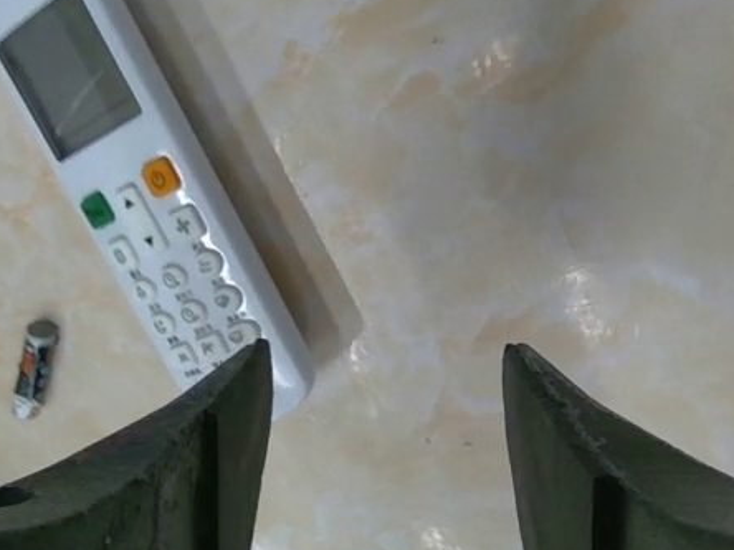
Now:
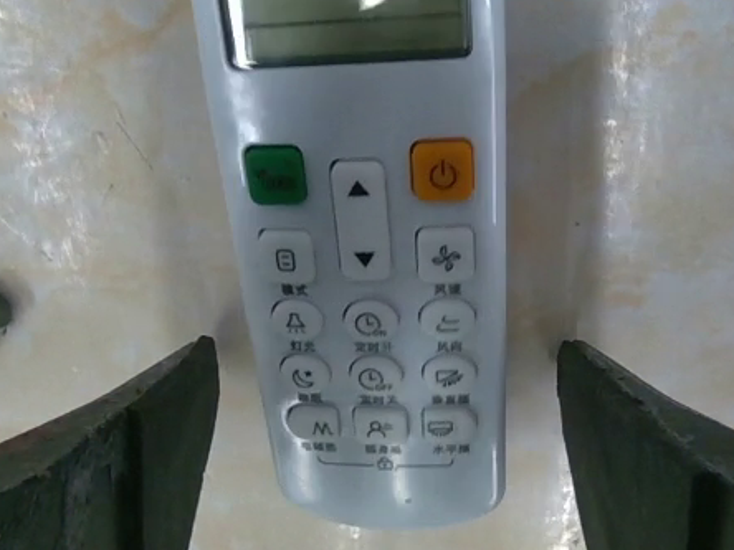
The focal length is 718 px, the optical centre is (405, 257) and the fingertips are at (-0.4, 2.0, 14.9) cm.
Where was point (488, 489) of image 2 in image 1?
[288, 378]
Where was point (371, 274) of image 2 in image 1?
[156, 249]
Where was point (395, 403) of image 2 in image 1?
[211, 329]
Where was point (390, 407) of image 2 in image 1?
[210, 332]
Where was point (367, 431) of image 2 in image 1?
[204, 352]
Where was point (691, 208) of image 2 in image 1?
[367, 160]
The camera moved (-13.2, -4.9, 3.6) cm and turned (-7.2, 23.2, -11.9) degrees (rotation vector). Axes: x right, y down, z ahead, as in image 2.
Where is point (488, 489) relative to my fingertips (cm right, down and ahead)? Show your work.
In image 1: (288, 378)
Lens distortion: small
Corrected for the turn = (288, 378) rotated by (7.2, -23.2, 11.9) degrees = (-64, 234)
Shift in x = -64 − 488 = -552 px
Pixels from centre = -64 − 405 = -469 px
Depth = (focal length × move right − pixels from centre × move ahead) / shift = (718 × (-13.2) − (-469) × 3.6) / (-552) = (-9477.6 − (-1688.4)) / (-552) = -7789.2 / (-552) = 14.1 cm
Right of the camera = (x − centre x) × depth / focal length = (488 − 405) × 14.1 / 718 = 1.6 cm
Down from the camera = (y − centre y) × depth / focal length = (489 − 257) × 14.1 / 718 = 4.6 cm
Offset = (right, down, depth) − fingertips = (1.6, 4.6, 14.1) − (-0.4, 2.0, 14.9) = (2.0, 2.6, -0.8) cm
Between the fingers? maybe
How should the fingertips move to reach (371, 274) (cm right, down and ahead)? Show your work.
In image 1: (156, 249)
Lens distortion: small
Corrected for the turn = (156, 249) rotated by (7.2, -23.2, 11.9) degrees = (-234, 39)
Shift in x = -234 − 371 = -605 px
Pixels from centre = -234 − 405 = -639 px
Depth = (focal length × move right − pixels from centre × move ahead) / shift = (718 × (-13.2) − (-639) × 3.6) / (-605) = (-9477.6 − (-2300.4)) / (-605) = -7177.2 / (-605) = 11.9 cm
Right of the camera = (x − centre x) × depth / focal length = (371 − 405) × 11.9 / 718 = -0.6 cm
Down from the camera = (y − centre y) × depth / focal length = (274 − 257) × 11.9 / 718 = 0.3 cm
Offset = (right, down, depth) − fingertips = (-0.6, 0.3, 11.9) − (-0.4, 2.0, 14.9) = (-0.2, -1.7, -3.0) cm
Between the fingers? no
